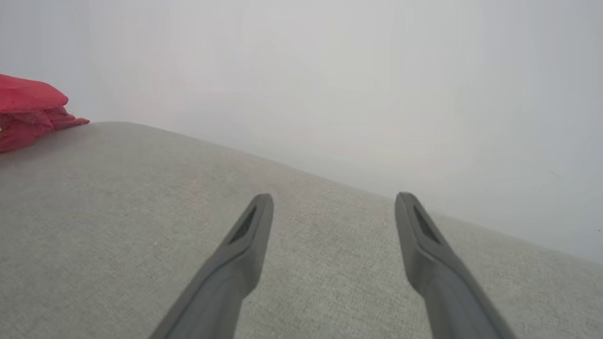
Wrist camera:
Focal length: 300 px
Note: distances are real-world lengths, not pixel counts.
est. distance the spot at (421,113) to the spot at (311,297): 13 inches.
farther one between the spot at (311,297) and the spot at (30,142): The spot at (30,142).
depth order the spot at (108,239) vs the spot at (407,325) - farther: The spot at (108,239).
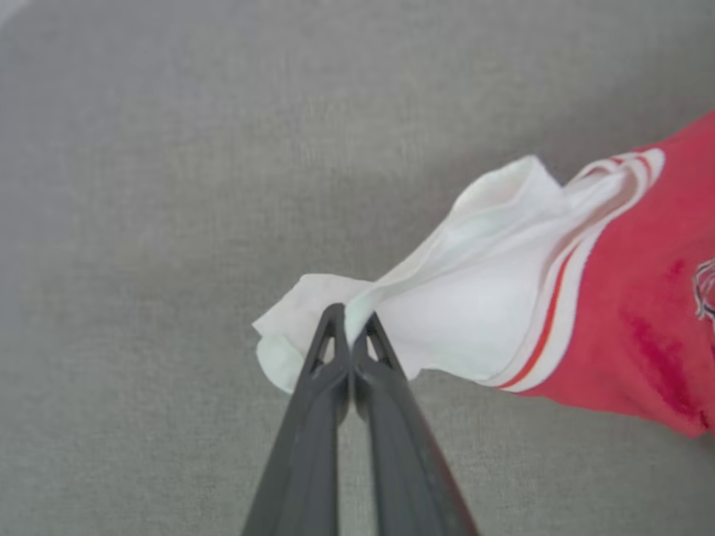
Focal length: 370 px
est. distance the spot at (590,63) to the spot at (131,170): 13 inches.
